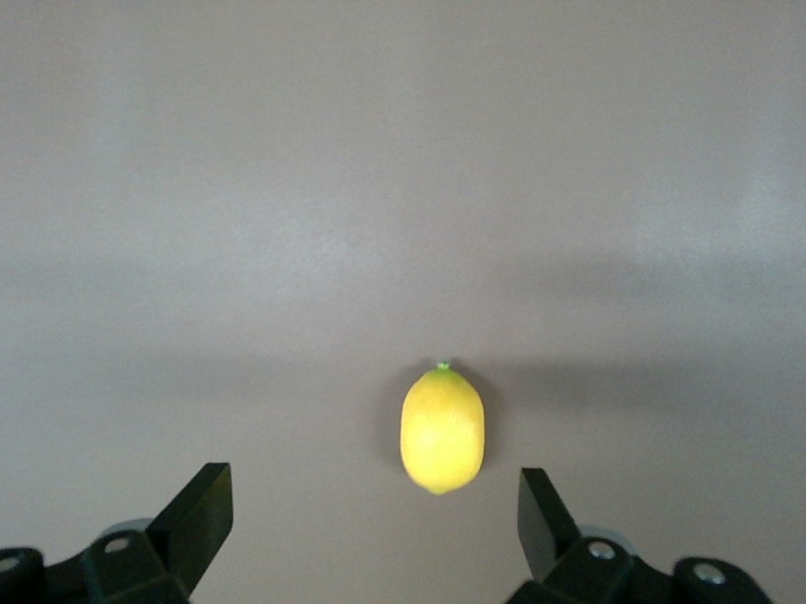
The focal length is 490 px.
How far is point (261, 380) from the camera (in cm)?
40.1
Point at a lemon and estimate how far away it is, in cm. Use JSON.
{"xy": [443, 412], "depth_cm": 33.3}
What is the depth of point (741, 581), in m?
0.094
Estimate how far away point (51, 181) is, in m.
0.403
